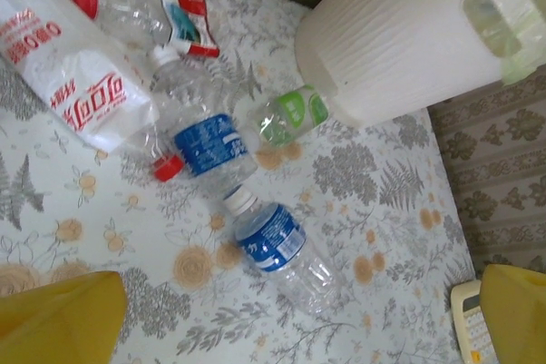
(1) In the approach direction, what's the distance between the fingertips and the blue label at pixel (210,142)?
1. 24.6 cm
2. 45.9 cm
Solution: 1. 24.6 cm
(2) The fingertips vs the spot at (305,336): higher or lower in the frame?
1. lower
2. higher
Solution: 2. higher
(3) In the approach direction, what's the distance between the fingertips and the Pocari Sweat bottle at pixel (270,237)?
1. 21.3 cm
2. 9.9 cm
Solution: 1. 21.3 cm
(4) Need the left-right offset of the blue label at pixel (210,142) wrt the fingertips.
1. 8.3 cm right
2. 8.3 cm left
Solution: 2. 8.3 cm left
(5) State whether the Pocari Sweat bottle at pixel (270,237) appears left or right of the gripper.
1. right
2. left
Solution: 2. left
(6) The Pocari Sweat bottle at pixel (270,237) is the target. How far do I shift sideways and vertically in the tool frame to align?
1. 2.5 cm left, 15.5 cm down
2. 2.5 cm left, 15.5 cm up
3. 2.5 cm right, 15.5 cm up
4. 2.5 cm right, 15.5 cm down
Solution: 1. 2.5 cm left, 15.5 cm down
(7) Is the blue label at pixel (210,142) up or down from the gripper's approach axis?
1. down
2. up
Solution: 1. down
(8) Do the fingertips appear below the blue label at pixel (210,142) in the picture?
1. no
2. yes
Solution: 2. yes
